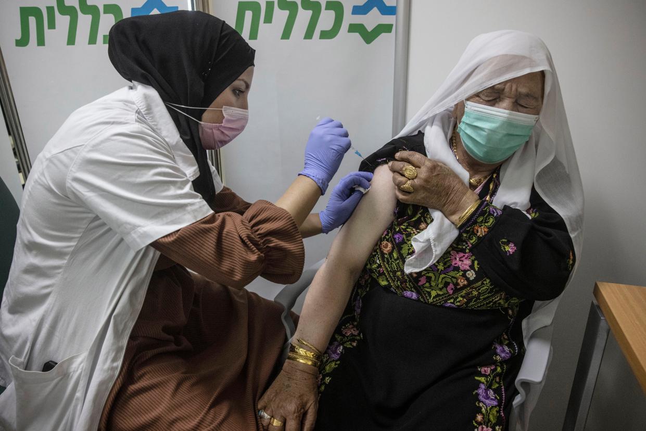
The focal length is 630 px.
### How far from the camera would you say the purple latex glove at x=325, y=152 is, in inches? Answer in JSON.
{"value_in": 44.7}

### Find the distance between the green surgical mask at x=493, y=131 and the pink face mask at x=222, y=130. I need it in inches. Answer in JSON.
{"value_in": 18.5}

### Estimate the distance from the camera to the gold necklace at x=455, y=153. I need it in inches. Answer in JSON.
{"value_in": 46.0}

